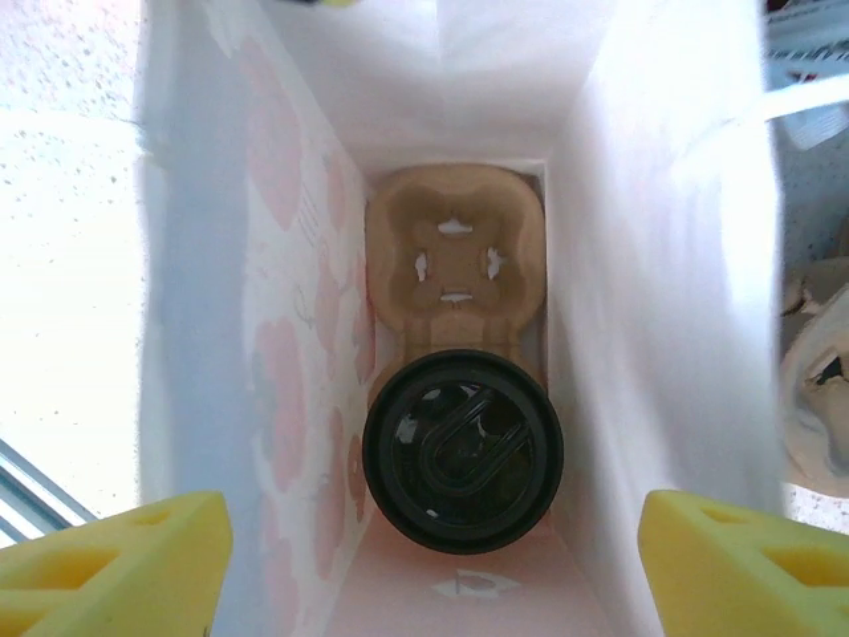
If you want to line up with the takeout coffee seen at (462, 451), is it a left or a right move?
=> right
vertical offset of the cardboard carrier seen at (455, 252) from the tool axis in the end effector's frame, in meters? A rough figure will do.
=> 0.04 m down
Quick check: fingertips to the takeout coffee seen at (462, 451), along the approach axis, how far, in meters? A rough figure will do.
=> 0.11 m
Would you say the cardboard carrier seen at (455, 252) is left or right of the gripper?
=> right
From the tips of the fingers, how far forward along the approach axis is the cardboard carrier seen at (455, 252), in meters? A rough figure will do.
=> 0.27 m
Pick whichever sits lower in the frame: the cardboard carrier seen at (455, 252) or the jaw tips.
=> the jaw tips
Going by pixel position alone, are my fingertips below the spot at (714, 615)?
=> no
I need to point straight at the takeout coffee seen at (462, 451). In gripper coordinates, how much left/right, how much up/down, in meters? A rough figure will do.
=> 0.01 m right; 0.08 m down
